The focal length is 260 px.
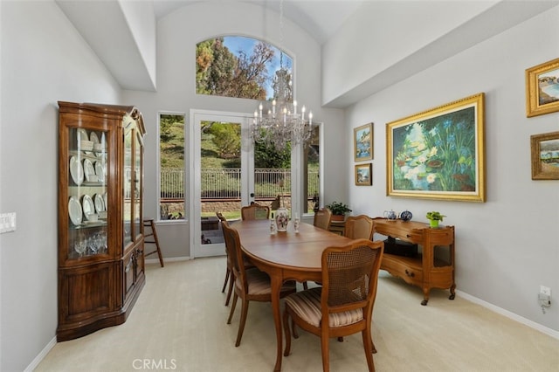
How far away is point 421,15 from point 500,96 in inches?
48.9

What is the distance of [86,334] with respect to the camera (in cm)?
221

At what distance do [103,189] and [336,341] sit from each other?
2.50 m

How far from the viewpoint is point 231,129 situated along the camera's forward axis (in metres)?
4.75

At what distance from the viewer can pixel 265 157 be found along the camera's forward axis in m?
4.91

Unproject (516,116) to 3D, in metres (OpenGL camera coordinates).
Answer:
(2.30, 0.67, -2.49)

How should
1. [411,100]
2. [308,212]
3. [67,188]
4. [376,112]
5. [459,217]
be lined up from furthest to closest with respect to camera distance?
[308,212]
[376,112]
[411,100]
[459,217]
[67,188]

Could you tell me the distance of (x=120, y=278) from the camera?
7.99 feet

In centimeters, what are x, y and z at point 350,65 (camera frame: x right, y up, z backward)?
(118, 200, -424)

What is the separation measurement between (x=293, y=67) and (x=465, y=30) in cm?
311

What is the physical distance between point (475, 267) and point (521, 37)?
2361 mm

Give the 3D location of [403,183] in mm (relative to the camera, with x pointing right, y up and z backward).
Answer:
(1836, 32, -3781)

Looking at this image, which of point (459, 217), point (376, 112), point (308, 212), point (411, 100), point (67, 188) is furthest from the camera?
point (308, 212)

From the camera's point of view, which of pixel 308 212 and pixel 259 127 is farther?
pixel 308 212

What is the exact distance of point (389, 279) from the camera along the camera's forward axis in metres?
3.55

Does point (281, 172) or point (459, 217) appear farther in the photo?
point (281, 172)

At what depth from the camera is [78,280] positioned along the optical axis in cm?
222

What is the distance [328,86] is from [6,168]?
15.1 ft

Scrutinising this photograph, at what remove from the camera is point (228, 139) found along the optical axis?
473cm

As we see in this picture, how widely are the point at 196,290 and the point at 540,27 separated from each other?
174 inches

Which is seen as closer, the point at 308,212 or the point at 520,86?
the point at 520,86

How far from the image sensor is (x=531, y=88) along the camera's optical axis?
235cm

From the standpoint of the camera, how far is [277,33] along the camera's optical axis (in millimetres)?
4953
